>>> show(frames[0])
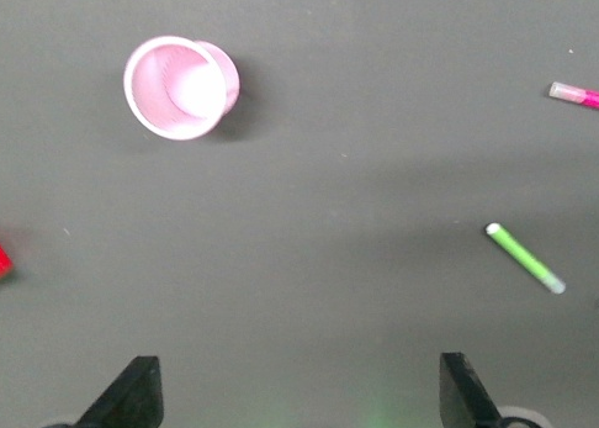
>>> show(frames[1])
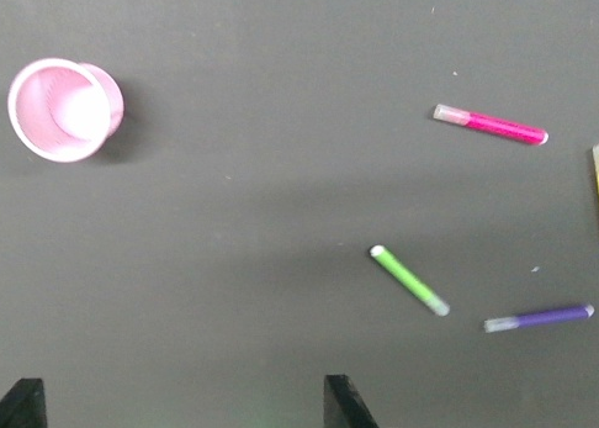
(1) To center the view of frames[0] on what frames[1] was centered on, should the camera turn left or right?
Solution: right
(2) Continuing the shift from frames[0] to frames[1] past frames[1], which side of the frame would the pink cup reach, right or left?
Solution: left
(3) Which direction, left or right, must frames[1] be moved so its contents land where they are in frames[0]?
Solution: right
